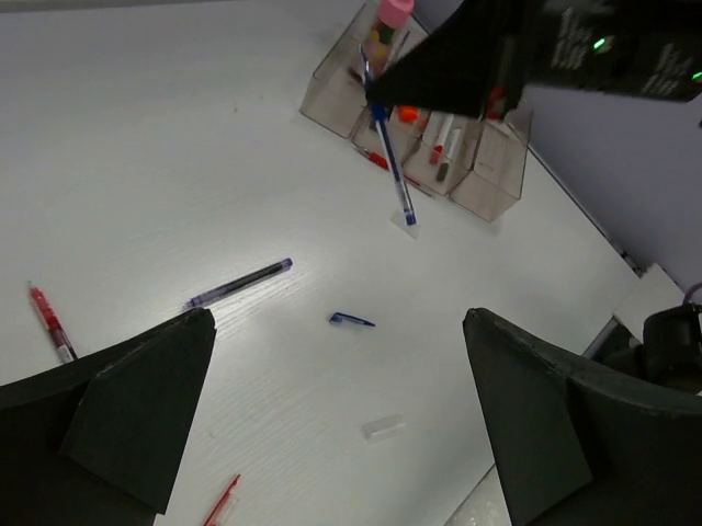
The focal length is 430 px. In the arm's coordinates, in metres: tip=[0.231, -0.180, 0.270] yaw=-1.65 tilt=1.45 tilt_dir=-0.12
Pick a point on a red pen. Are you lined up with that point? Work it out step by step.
Red pen: pixel (52, 326)
Where the gripper would land if lowered vertically: (235, 441)
Offset right in the picture ~ -0.156 m
Offset up in the picture ~ 0.075 m
Picture right, in the arm's axes = (cos(yaw), sin(yaw)) = (cos(-1.65), sin(-1.65)) = (-0.079, -0.997)
Picture up, in the arm's axes = (-sin(yaw), cos(yaw)) = (0.997, -0.079)
Move = offset right * picture right + offset up * picture up = -0.156 * (-0.079, -0.997) + 0.075 * (0.997, -0.079) = (0.087, 0.150) m
Target = tip + move = (0.231, -0.180) + (0.087, 0.150) = (0.318, -0.030) m
Distance to move = sqrt(0.087**2 + 0.150**2) = 0.173 m
Lined up (within 0.02 m)? 0.173 >= 0.02, so no
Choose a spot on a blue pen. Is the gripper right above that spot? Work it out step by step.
Blue pen: pixel (378, 112)
Where the gripper would land if lowered vertically: (235, 441)
Offset right in the picture ~ 0.047 m
Offset up in the picture ~ 0.193 m
Picture right, in the arm's axes = (cos(yaw), sin(yaw)) = (cos(-1.65), sin(-1.65)) = (-0.079, -0.997)
Picture up, in the arm's axes = (-sin(yaw), cos(yaw)) = (0.997, -0.079)
Move = offset right * picture right + offset up * picture up = 0.047 * (-0.079, -0.997) + 0.193 * (0.997, -0.079) = (0.189, -0.062) m
Target = tip + move = (0.231, -0.180) + (0.189, -0.062) = (0.420, -0.242) m
Distance to move = sqrt(0.189**2 + (-0.062)**2) = 0.199 m
Lined up (within 0.02 m)? 0.199 >= 0.02, so no
